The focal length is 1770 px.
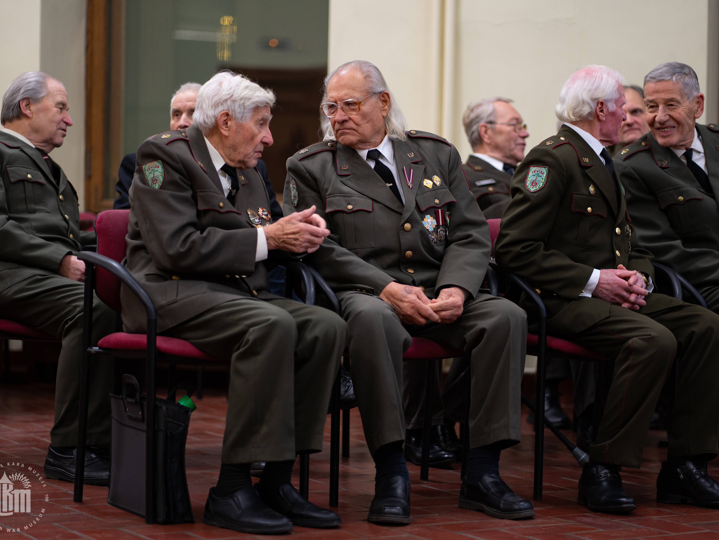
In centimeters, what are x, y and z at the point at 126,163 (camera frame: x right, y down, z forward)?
(-116, -53, 879)

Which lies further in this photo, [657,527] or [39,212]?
[39,212]

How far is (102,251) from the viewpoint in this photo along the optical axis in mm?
5738

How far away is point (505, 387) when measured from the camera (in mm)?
5453

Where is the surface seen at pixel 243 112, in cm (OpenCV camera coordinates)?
(-37, -49, 556)

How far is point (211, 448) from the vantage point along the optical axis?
294 inches

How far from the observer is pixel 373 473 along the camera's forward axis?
6574 mm

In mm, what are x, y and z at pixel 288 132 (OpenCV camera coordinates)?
(-469, -903, 11622)

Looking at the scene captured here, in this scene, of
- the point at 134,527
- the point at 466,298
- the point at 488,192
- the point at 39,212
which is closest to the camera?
the point at 134,527

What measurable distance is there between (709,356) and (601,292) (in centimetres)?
46

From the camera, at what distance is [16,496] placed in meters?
5.45

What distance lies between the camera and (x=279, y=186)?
11599 mm

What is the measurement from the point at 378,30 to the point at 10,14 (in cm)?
231

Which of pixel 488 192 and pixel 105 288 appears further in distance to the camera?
pixel 488 192

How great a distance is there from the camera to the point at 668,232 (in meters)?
6.91

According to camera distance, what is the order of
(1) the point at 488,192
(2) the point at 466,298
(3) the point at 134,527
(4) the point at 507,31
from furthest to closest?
(4) the point at 507,31 → (1) the point at 488,192 → (2) the point at 466,298 → (3) the point at 134,527

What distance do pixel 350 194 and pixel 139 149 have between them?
907mm

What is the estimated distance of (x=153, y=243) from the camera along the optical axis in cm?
520

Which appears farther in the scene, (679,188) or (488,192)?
(488,192)

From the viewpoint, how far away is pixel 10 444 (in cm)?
729

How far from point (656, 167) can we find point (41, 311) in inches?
97.7

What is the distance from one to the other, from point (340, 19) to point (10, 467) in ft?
16.2

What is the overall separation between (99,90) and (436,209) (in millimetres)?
6124
